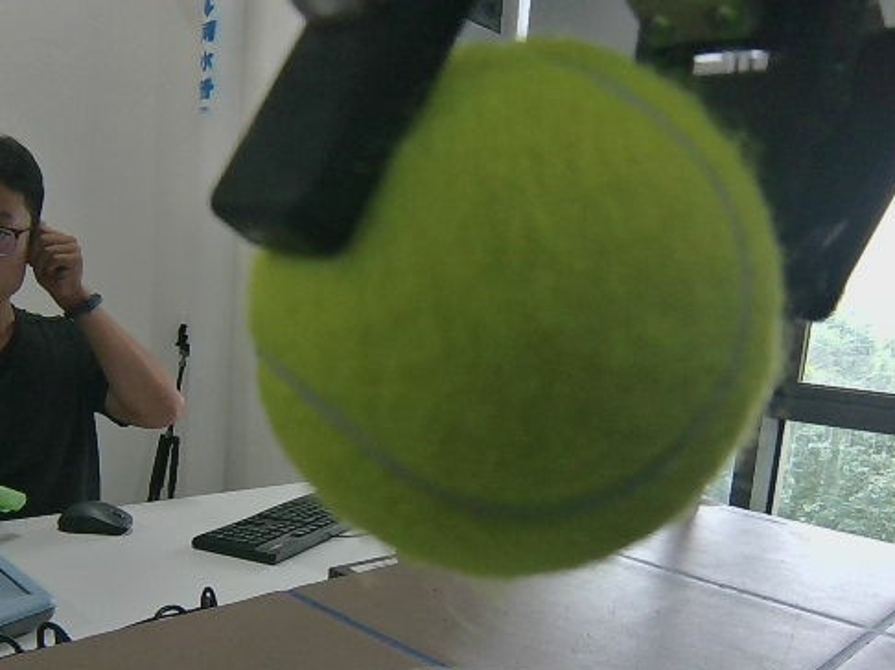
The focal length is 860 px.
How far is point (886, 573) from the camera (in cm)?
102.2
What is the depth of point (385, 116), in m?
0.166
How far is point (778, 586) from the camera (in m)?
0.937
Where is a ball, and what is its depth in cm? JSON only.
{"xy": [529, 359], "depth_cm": 15.6}
